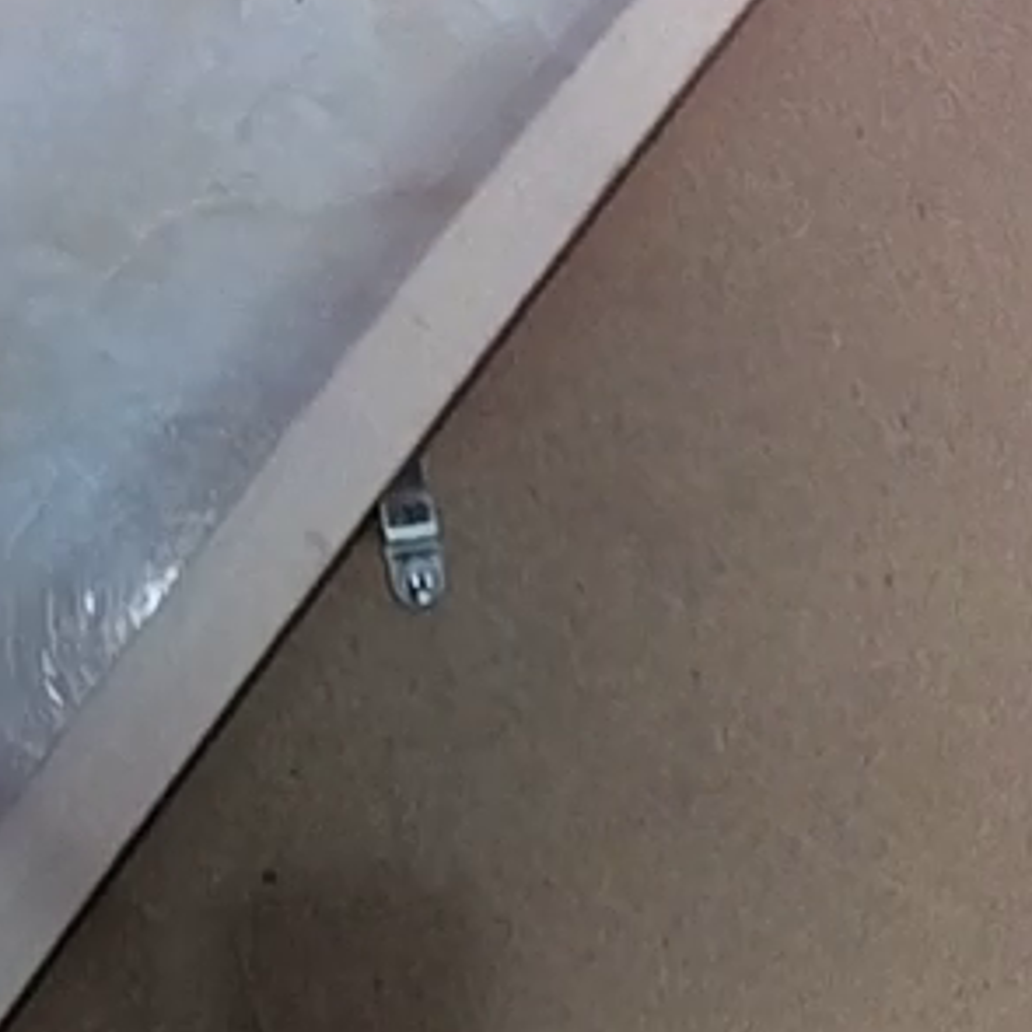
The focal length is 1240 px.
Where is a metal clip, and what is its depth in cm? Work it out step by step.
Position in the image: (411, 543)
Edges: (405, 478), (417, 607)
Apparent size = sqrt((417 - 405)^2 + (607 - 478)^2) = 130 px
Actual size: about 1.9 cm
Distance from the camera = focal length * actual size / apparent size = 1240 * 1.9 / 130 = 18.1 cm
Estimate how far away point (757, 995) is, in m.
0.175
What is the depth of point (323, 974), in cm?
17.0
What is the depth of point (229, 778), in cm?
17.2
